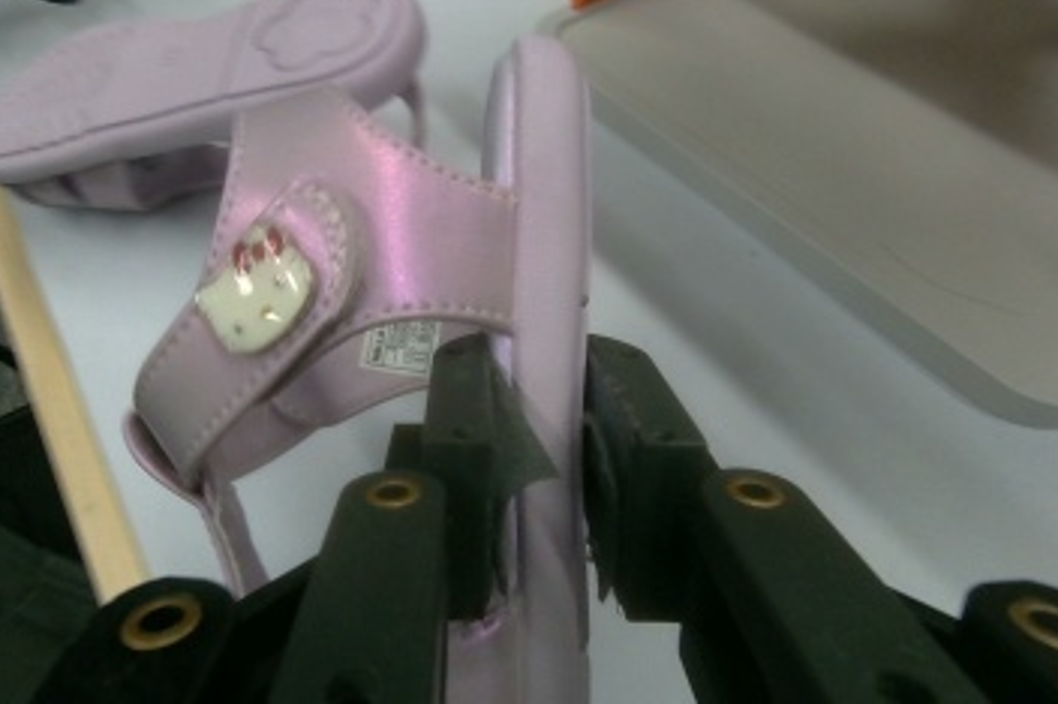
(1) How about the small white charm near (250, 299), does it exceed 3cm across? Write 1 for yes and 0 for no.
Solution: 0
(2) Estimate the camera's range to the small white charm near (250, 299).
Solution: around 0.097m
